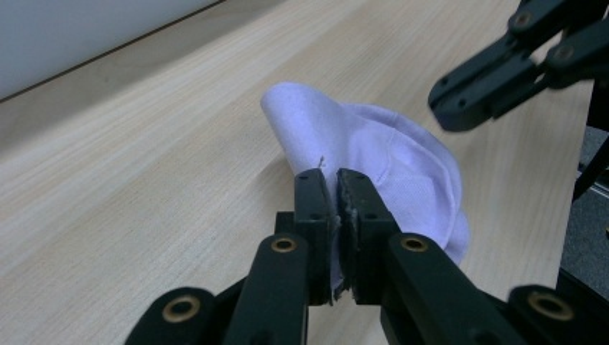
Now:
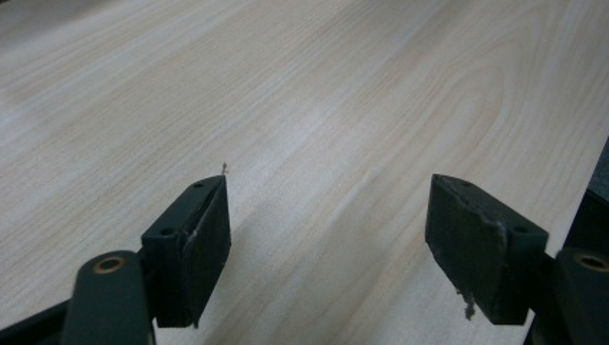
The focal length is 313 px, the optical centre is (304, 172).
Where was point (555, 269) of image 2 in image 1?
on the gripper
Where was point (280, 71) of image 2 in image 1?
[212, 227]
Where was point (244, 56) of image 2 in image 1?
[171, 211]
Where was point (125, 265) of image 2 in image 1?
on the gripper
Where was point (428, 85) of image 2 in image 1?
hidden
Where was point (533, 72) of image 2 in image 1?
[478, 204]
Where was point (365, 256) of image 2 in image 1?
out of view
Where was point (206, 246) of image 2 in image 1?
on the gripper
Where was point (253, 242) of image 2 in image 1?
out of view
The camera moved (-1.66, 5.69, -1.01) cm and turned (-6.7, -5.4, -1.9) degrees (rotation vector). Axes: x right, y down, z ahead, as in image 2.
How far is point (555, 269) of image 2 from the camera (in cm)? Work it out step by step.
Same point in image 1: it moves with the camera, so can't triangulate
Estimated depth ≈ 6.0 cm
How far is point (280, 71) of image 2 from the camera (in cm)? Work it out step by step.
Same point in image 1: (212, 227)
Lens distortion: small
With the camera's turn undone = (212, 227) rotated by (6.7, 5.4, 1.9) degrees = (243, 187)
Shift in y = 187 - 71 = 116 px
Pixels from centre = 187 - 172 = 15 px
Depth = (focal length · move down - pixels from centre · move ahead) / shift = (313 · 5.69 - 15 · (-1.01)) / 116 = (1780.97 - (-15.15)) / 116 = 1796.12 / 116 = 15.5 cm
